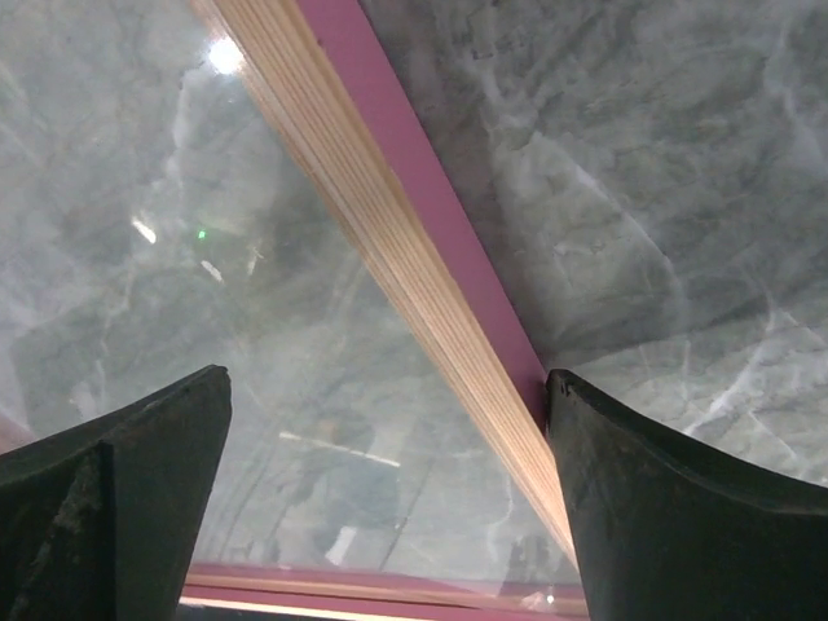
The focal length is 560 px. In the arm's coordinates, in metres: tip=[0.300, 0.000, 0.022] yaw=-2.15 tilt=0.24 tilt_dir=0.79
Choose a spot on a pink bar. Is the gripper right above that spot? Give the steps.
Pink bar: pixel (349, 29)
Spot straight below the gripper: (398, 338)
Offset right in the image ≈ -0.006 m
Offset up in the image ≈ 0.084 m
Image right, in the arm's axes = (cos(yaw), sin(yaw)) = (cos(-2.15), sin(-2.15)) = (-0.547, -0.837)
Image up, in the arm's axes = (-sin(yaw), cos(yaw)) = (0.837, -0.547)
Move = offset right * image right + offset up * image up = -0.006 * (-0.547, -0.837) + 0.084 * (0.837, -0.547) = (0.074, -0.041) m
New position = tip + move = (0.300, 0.000) + (0.074, -0.041) = (0.374, -0.041) m
Distance to move = sqrt(0.074^2 + (-0.041)^2) = 0.085 m
Lined up (within 0.02 m)? 0.085 >= 0.02, so no
